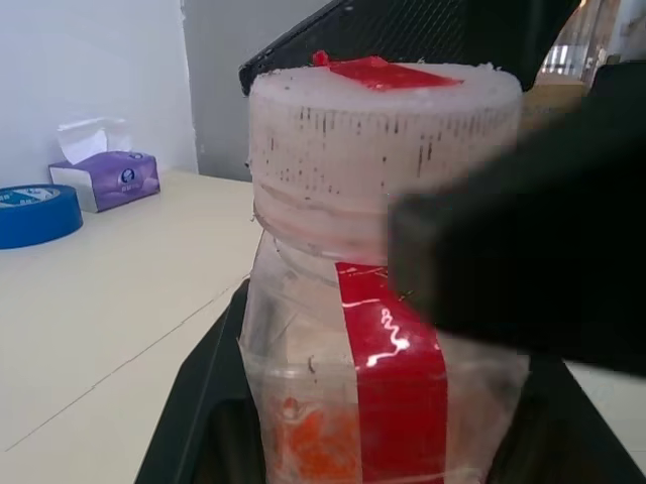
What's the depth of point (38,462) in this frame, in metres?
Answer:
about 0.207 m
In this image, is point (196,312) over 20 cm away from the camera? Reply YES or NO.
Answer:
YES
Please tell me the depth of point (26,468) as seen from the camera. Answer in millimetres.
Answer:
about 204 mm
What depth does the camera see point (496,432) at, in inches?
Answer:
about 2.4 in
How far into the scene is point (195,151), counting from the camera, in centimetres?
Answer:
about 83.8 cm
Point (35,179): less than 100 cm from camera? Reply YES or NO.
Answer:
YES
